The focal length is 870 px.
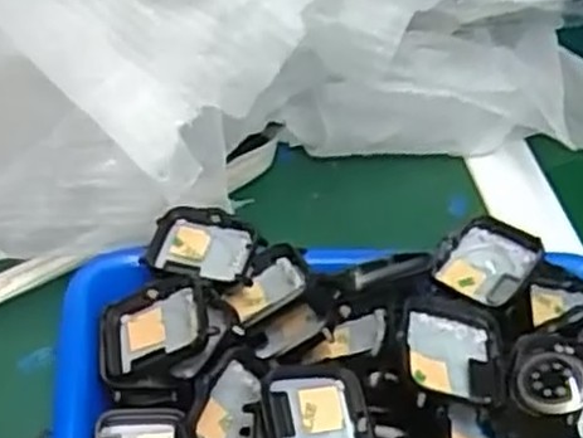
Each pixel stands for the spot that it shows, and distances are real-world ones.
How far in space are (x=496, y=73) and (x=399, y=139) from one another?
60 mm

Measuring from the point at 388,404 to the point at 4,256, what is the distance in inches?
6.53

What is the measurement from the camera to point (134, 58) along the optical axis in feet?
1.19

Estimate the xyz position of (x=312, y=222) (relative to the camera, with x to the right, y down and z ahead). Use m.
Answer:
(0.010, 0.002, 0.450)

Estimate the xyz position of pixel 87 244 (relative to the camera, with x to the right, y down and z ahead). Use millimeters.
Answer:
(-86, 11, 360)

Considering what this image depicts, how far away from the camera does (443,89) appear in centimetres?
45.8

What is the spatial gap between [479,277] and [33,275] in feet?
0.63

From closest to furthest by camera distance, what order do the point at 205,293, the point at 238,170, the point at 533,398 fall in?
the point at 533,398 < the point at 205,293 < the point at 238,170

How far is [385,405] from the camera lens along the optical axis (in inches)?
12.94

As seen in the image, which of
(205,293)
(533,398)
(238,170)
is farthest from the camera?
(238,170)

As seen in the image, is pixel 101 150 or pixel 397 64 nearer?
pixel 101 150

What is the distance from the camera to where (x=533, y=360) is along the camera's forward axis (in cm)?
32.0

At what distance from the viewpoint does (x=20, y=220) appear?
13.95 inches

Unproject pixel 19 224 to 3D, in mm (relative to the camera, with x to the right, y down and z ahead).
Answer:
(-114, 2, 353)

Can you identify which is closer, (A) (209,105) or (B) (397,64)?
(A) (209,105)

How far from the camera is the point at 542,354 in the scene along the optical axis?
32.1cm

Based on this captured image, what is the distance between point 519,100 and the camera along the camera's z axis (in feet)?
1.56

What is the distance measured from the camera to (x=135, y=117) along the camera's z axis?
35.2cm

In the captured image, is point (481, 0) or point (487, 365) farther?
point (481, 0)

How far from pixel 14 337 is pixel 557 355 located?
0.707ft

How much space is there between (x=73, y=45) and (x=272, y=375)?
0.16 m

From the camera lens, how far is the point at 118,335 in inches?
13.57

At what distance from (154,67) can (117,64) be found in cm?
1.6
